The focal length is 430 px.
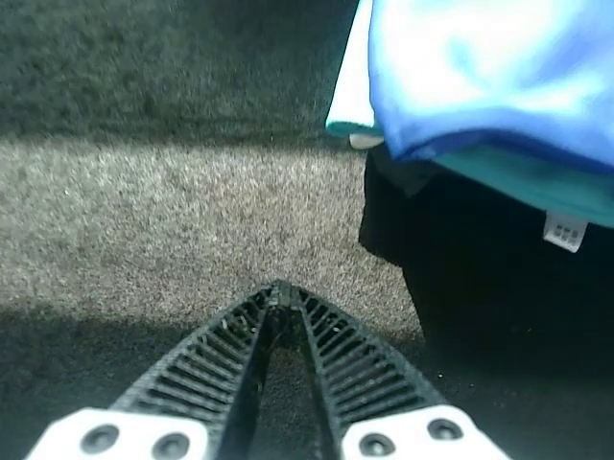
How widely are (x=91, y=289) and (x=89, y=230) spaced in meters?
0.03

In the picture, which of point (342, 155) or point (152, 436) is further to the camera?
point (342, 155)

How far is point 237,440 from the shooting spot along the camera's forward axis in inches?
3.51

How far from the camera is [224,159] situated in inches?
7.48

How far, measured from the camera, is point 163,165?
0.19 m

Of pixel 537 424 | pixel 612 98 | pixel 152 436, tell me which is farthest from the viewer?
pixel 537 424

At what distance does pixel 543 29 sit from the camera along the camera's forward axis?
11.3 centimetres

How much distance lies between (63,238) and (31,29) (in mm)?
114

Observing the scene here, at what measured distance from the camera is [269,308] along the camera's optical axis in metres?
0.12

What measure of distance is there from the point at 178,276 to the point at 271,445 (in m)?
0.07

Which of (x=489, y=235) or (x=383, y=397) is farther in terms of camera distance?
(x=489, y=235)

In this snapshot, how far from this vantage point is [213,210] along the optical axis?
0.18 m

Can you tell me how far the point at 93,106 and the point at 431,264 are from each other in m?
0.16

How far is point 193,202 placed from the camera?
0.18 m

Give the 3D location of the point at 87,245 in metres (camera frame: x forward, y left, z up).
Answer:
(0.175, 0.086, -0.009)

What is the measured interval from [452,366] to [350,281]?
0.159 feet

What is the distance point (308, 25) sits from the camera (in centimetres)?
21.8

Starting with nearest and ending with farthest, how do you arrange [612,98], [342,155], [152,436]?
[152,436], [612,98], [342,155]

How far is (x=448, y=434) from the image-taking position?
0.08 meters

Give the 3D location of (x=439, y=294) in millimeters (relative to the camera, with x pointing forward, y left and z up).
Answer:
(171, -54, -28)

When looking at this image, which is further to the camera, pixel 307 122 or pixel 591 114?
pixel 307 122

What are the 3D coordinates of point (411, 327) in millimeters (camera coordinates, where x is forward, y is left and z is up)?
(167, -42, -40)

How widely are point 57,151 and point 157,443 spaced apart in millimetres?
158
